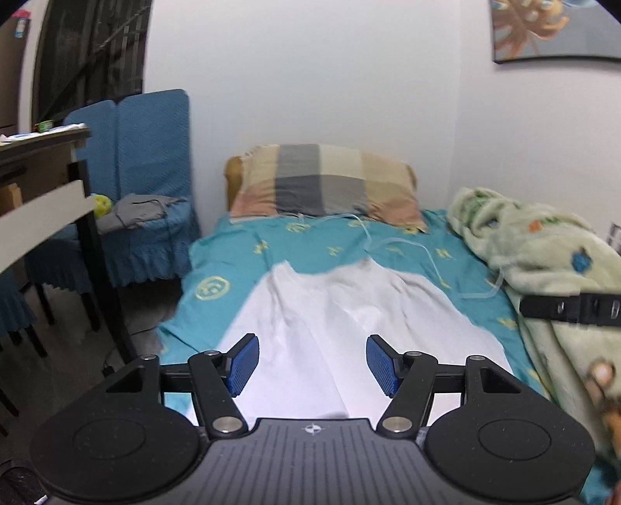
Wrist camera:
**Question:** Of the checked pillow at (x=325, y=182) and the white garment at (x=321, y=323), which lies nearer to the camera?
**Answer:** white garment

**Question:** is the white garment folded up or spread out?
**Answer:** spread out flat

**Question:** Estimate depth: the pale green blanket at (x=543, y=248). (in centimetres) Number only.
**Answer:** 46.6

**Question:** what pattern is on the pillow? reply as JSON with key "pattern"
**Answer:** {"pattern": "checked"}

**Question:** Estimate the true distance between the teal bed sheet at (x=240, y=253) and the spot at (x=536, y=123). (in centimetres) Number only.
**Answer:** 114.7

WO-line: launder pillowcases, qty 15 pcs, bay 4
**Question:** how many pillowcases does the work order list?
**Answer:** The work order lists 15 pcs.

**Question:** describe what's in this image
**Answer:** A black gripper with blue fingertips faces a bed with a white garment laid on it, with a pillow at the head, a blanket on the right, and a table and blue-covered chairs on the left.

